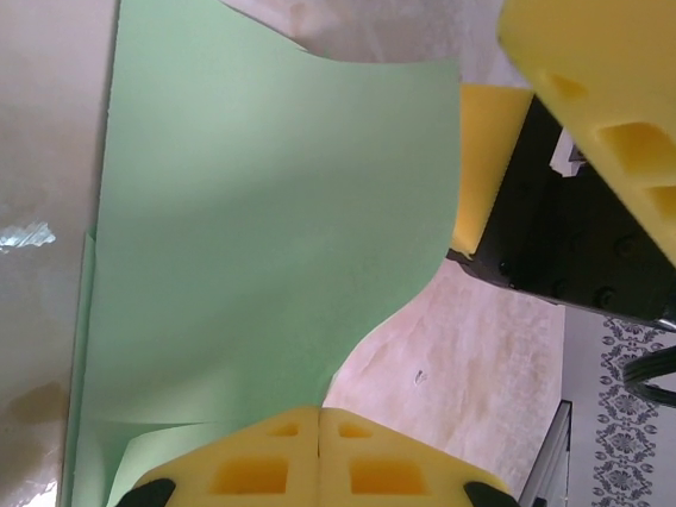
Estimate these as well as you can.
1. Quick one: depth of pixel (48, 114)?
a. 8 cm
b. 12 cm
a.
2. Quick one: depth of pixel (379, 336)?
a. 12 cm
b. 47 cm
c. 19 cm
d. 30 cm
c.
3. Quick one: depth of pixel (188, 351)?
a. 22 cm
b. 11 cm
b.
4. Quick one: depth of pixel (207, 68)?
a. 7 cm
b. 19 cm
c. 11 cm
c.
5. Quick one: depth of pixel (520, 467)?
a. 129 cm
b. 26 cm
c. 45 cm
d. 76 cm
c.
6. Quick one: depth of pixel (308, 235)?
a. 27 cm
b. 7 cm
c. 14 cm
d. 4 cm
c.
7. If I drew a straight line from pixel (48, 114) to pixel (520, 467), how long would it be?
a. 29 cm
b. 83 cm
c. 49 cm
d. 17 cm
c.
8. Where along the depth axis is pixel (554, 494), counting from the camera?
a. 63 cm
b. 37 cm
a.
